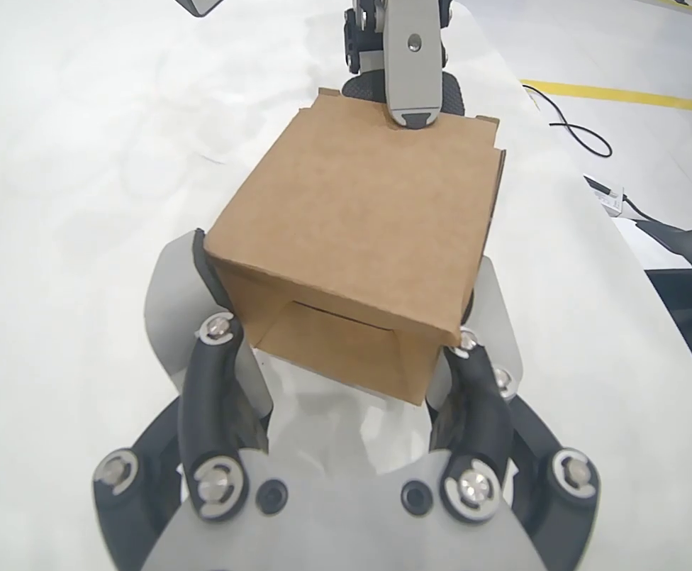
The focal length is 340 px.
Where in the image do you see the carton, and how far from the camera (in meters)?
[363,218], 0.101 meters

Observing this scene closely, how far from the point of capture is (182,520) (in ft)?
0.188

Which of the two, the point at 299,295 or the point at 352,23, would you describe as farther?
the point at 352,23

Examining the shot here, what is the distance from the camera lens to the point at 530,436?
0.080 meters

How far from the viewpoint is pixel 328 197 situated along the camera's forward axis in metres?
0.106

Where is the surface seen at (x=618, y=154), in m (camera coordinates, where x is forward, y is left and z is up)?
(1.280, -1.107, 0.524)

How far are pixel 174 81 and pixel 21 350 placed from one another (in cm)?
22.2

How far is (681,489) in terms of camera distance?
0.165m

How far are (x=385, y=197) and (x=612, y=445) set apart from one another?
18.1 cm

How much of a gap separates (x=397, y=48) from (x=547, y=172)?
0.219m

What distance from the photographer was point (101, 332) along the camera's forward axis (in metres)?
0.163

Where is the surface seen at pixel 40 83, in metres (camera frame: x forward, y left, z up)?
(0.238, 0.238, 0.156)

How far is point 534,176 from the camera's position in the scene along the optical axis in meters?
0.270

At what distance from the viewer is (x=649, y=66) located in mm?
1708

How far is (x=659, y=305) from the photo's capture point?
0.734ft

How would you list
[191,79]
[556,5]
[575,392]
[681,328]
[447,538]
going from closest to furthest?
[447,538] < [575,392] < [191,79] < [681,328] < [556,5]

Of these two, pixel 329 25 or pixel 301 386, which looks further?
pixel 329 25

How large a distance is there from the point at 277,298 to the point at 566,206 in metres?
0.258
